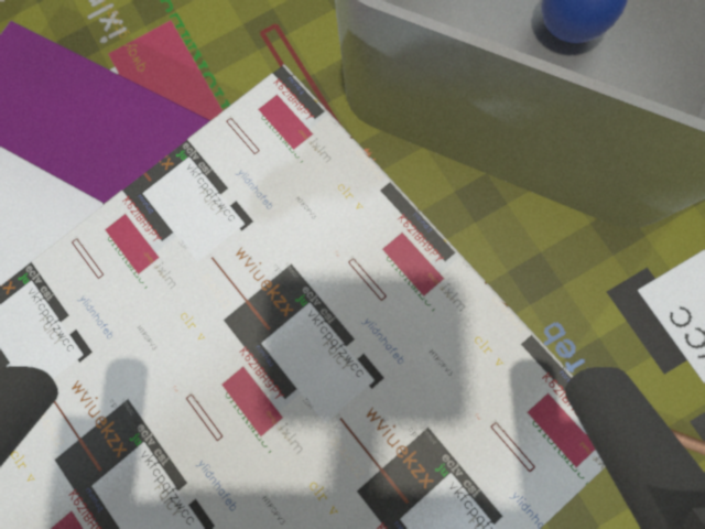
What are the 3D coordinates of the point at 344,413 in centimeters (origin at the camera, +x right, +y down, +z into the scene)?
(-0.2, 4.3, 13.9)

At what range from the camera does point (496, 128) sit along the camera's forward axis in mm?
205

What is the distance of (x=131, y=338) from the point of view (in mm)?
146

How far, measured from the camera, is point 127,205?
154 millimetres

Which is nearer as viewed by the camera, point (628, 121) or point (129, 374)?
point (129, 374)

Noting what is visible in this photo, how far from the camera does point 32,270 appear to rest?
0.152m

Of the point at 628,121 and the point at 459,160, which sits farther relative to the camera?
the point at 459,160

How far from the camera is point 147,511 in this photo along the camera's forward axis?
0.136 meters

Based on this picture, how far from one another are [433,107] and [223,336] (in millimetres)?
136

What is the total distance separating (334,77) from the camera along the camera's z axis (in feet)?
0.864

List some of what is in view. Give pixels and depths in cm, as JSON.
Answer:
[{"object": "box", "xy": [279, 353], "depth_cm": 14.3}]

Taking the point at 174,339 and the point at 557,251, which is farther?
the point at 557,251

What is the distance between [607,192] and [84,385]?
8.59 inches

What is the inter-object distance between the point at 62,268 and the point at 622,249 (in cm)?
24.3

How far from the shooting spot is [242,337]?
14.4 centimetres

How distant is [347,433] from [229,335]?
46 mm

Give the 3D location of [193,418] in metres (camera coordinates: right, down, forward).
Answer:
(-0.047, 0.045, 0.140)

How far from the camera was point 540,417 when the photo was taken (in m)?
0.136
